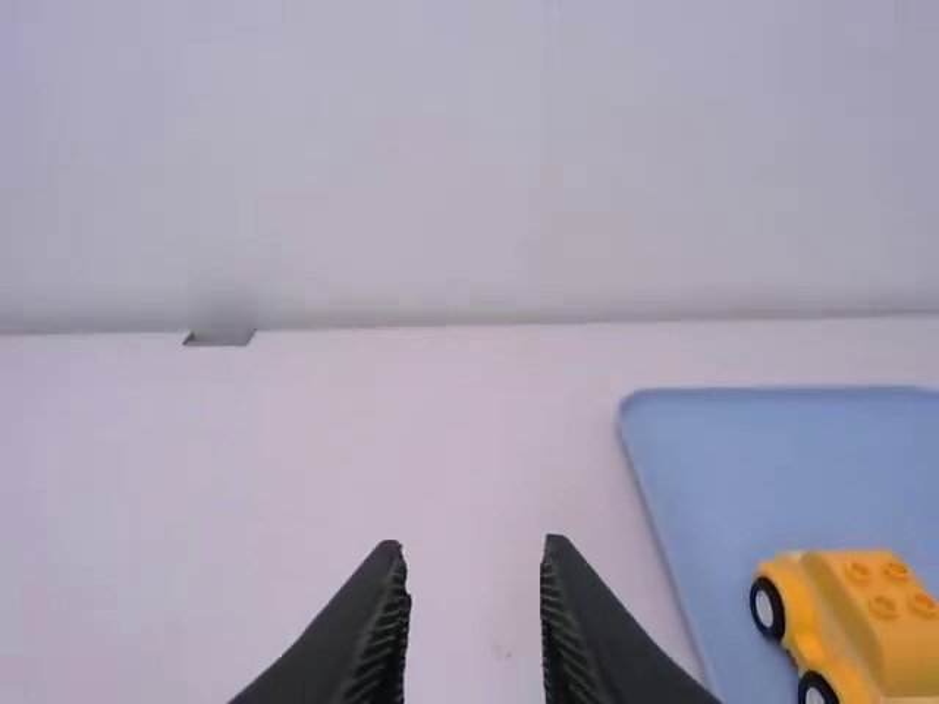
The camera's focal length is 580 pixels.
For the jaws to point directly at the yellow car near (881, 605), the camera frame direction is down.
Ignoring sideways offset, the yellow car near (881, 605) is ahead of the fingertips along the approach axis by 0.101 metres.
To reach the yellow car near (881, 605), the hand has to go right.
